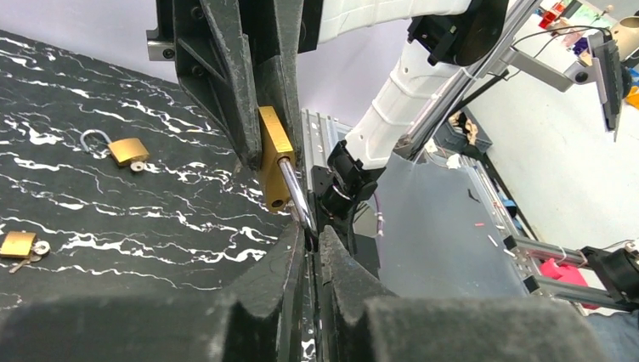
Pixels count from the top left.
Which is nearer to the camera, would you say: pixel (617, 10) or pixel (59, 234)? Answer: Pixel (59, 234).
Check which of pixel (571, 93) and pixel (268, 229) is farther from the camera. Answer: Pixel (571, 93).
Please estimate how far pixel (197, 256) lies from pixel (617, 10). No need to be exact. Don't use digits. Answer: Three hundred twenty-three centimetres.
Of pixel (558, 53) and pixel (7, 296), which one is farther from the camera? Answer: Pixel (558, 53).
